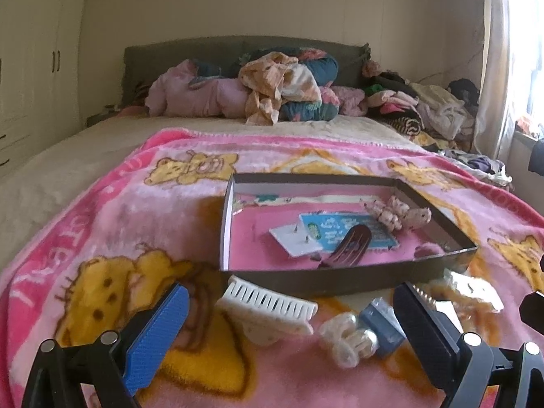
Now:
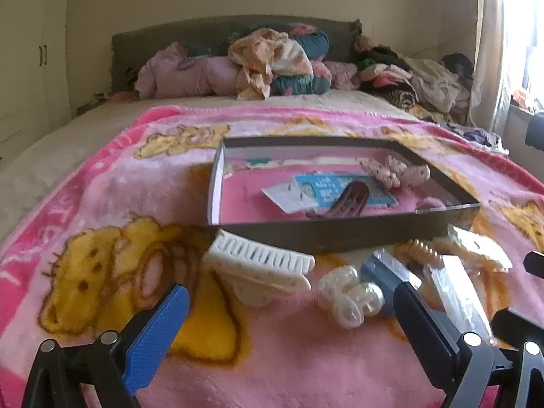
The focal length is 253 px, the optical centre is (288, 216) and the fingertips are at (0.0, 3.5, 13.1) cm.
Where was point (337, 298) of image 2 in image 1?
[336, 343]
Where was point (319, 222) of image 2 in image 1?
[323, 271]
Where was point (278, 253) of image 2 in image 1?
[285, 301]
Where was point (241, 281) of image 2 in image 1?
[250, 323]
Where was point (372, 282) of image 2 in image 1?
[368, 329]
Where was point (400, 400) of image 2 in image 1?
out of view
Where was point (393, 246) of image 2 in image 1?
[391, 291]
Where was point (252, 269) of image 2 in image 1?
[261, 314]
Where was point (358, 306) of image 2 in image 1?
[354, 351]
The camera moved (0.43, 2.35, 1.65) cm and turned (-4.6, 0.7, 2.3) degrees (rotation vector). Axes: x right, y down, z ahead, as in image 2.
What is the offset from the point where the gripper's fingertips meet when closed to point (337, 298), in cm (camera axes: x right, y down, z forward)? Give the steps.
Same point in image 1: (336, 343)
Lens distortion: too large to triangulate
Depth by eye ~ 15.1 cm
Right of the camera ~ 3.0 cm
Down from the camera ~ 5.2 cm
From the fingertips = (right, down, depth) - fingertips = (3.0, 5.2, 15.1) - (0.0, 3.5, 13.1) = (3.0, 1.7, 2.0) cm
Would the fingertips close on that exact spot? no
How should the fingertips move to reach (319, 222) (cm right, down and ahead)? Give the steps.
Same point in image 1: (323, 271)
Lens distortion: small
With the camera's turn undone = (323, 271) rotated by (4.6, -0.7, -2.3) degrees = (321, 249)
Parallax in y = 249 - 222 = 27 px
Pixels from centre = 249 - 216 = 33 px
Depth = (focal length * move down - pixels from centre * move ahead) / parallax = (253 * 2.35 - 33 * 1.65) / 27 = (594.55 - 54.45) / 27 = 540.1 / 27 = 20.0 cm
Right of the camera = (x - centre x) * depth / focal length = (319 - 288) * 20.0 / 253 = 2.5 cm
Down from the camera = (y - centre y) * depth / focal length = (222 - 216) * 20.0 / 253 = 0.5 cm
From the fingertips = (right, down, depth) - fingertips = (2.5, 0.5, 20.0) - (0.0, 3.5, 13.1) = (2.5, -3.0, 6.9) cm
Would the fingertips close on that exact spot? no
